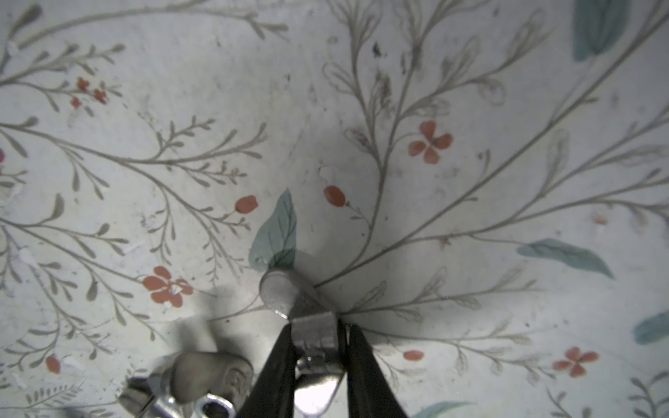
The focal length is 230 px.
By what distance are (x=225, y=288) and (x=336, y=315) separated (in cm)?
4.4

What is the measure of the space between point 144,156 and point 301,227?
0.188 ft

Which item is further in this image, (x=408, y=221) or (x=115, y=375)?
(x=115, y=375)

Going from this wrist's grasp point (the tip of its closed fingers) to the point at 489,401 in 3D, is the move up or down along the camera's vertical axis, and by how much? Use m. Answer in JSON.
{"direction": "down", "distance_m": 0.029}

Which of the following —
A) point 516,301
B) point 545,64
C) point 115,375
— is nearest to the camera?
point 545,64

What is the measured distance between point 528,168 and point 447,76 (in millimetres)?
37

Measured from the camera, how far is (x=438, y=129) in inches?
2.77

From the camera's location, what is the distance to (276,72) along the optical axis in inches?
2.71

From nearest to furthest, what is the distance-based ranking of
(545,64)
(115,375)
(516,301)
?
(545,64) → (516,301) → (115,375)

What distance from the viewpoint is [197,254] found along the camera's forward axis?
89 millimetres

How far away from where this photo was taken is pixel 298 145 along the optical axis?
7.5 cm

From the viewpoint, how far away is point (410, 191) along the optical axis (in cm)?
7.7

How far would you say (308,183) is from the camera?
78mm

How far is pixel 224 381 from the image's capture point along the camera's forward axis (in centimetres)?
9.2

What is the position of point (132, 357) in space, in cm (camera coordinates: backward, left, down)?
(-10.8, 8.7, 6.6)

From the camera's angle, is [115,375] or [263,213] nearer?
[263,213]

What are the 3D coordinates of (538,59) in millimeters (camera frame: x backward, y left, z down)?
(-64, -59, -37)

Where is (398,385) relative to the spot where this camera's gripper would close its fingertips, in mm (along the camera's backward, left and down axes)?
(-7, -34, 23)

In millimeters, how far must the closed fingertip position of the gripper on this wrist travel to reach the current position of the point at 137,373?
91

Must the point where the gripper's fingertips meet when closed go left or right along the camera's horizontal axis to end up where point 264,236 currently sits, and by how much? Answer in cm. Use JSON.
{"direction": "left", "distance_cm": 2.0}

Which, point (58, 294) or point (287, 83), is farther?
point (58, 294)

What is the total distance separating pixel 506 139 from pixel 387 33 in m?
0.045

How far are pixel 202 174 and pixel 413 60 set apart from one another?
7.3 centimetres

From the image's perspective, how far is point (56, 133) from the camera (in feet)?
0.258

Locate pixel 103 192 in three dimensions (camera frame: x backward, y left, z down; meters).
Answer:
(-0.084, 0.078, -0.004)

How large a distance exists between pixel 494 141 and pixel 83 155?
134 millimetres

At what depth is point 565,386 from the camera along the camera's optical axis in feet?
0.314
